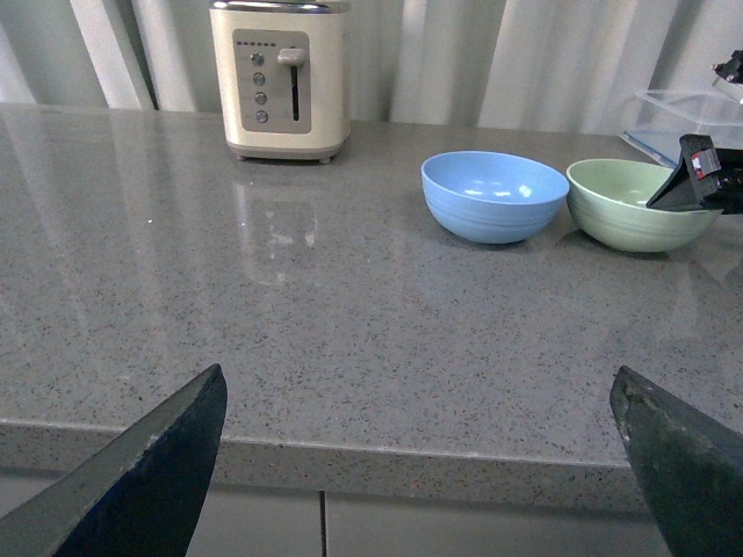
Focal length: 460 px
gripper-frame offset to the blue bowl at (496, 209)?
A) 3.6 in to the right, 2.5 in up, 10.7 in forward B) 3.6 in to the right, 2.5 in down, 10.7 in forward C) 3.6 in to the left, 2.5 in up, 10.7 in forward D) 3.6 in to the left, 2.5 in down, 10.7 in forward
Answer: B
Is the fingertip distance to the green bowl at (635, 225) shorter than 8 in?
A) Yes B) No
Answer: B
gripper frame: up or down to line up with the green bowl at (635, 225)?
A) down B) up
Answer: A
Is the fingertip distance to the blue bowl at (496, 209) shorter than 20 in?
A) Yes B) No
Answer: A
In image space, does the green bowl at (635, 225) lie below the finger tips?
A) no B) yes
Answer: A
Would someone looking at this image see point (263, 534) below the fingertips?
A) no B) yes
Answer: B
